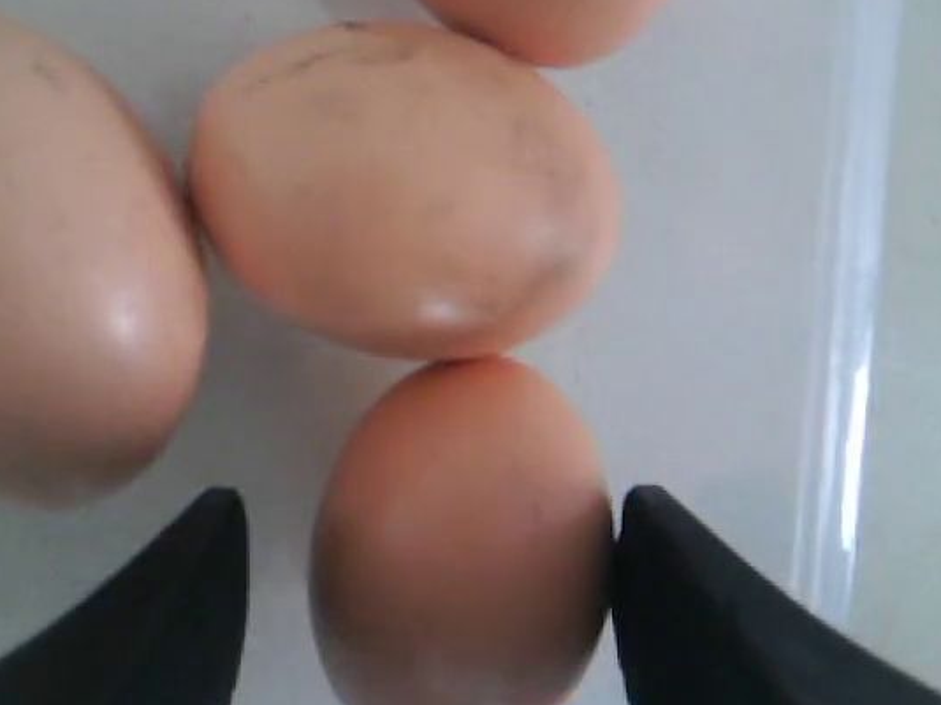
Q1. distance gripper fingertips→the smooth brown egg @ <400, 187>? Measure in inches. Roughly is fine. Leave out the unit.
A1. 2

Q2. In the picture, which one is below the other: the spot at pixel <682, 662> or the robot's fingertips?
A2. the spot at pixel <682, 662>

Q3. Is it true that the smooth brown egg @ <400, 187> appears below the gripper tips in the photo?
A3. no

